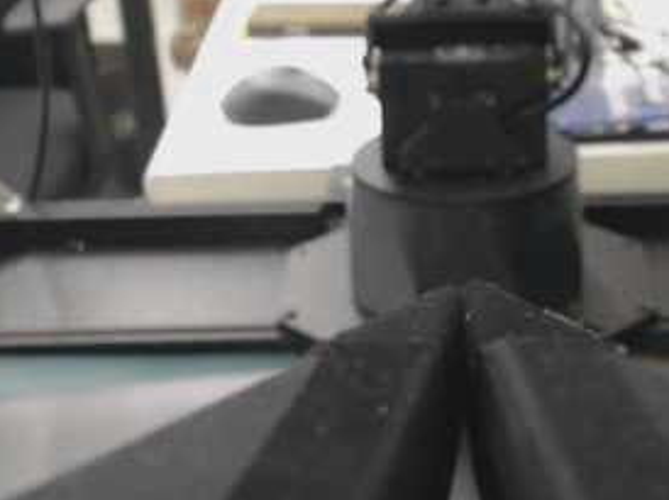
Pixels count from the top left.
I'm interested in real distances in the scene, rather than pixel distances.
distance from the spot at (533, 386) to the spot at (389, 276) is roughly 25 in
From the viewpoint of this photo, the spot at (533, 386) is 4 in away.
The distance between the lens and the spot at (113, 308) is 34 in.
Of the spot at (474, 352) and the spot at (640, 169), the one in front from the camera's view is the spot at (474, 352).
